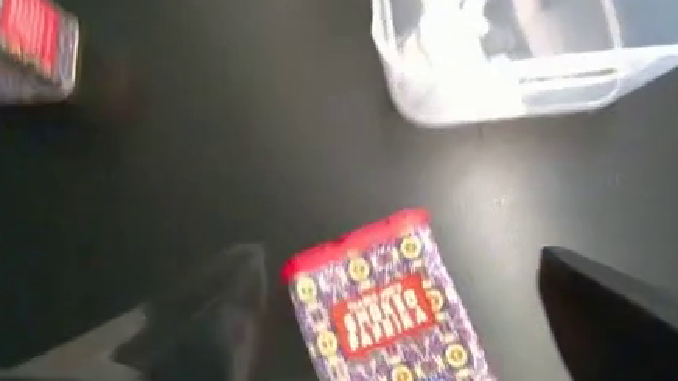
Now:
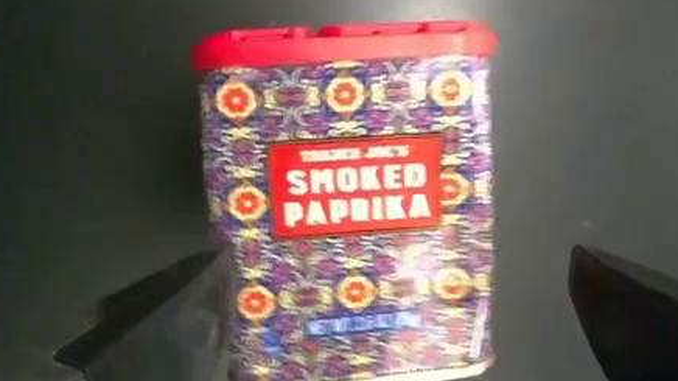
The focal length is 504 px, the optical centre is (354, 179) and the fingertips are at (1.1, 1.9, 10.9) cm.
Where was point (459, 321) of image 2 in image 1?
[468, 377]
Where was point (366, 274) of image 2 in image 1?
[404, 364]
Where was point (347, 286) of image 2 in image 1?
[396, 375]
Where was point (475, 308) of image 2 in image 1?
[475, 366]
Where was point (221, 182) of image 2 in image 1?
[311, 336]
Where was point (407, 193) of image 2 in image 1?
[410, 310]
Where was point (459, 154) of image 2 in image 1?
[429, 279]
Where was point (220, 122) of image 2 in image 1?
[302, 303]
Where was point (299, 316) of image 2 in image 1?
out of view
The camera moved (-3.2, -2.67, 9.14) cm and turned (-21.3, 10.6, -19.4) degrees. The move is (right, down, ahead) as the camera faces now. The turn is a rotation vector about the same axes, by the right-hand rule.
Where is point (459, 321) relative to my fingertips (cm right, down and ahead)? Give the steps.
Same point in image 1: (468, 377)
Lens distortion: small
With the camera's turn undone = (468, 377) rotated by (21.3, -10.6, 19.4) degrees = (333, 190)
Parallax in y = 190 - 321 = -131 px
Pixels from centre = 190 - 179 = 11 px
Depth = (focal length * move down - pixels from centre * move ahead) / parallax = (504 * (-2.67) - 11 * 9.14) / (-131) = (-1345.68 - 100.54) / (-131) = -1446.22 / (-131) = 11.0 cm
Right of the camera = (x - centre x) * depth / focal length = (459 - 354) * 11.0 / 504 = 2.3 cm
Down from the camera = (y - centre y) * depth / focal length = (321 - 179) * 11.0 / 504 = 3.1 cm
Offset = (right, down, depth) - fingertips = (2.3, 3.1, 11.0) - (1.1, 1.9, 10.9) = (1.2, 1.2, 0.1) cm
Would closing now pinch that exact spot? maybe
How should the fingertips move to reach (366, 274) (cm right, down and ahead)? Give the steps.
Same point in image 1: (404, 364)
Lens distortion: small
With the camera's turn undone = (404, 364) rotated by (21.3, -10.6, 19.4) degrees = (281, 163)
Parallax in y = 163 - 274 = -111 px
Pixels from centre = 163 - 179 = -16 px
Depth = (focal length * move down - pixels from centre * move ahead) / parallax = (504 * (-2.67) - (-16) * 9.14) / (-111) = (-1345.68 - (-146.24)) / (-111) = -1199.44 / (-111) = 10.8 cm
Right of the camera = (x - centre x) * depth / focal length = (366 - 354) * 10.8 / 504 = 0.3 cm
Down from the camera = (y - centre y) * depth / focal length = (274 - 179) * 10.8 / 504 = 2.0 cm
Offset = (right, down, depth) - fingertips = (0.3, 2.0, 10.8) - (1.1, 1.9, 10.9) = (-0.8, 0.1, -0.1) cm
Would closing now pinch that exact spot? yes
